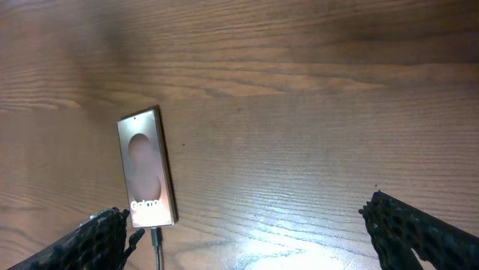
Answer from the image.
Input: Distance from the jaw tips to the phone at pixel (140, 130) along the approach axis? No need to be exact.
Output: 25 cm
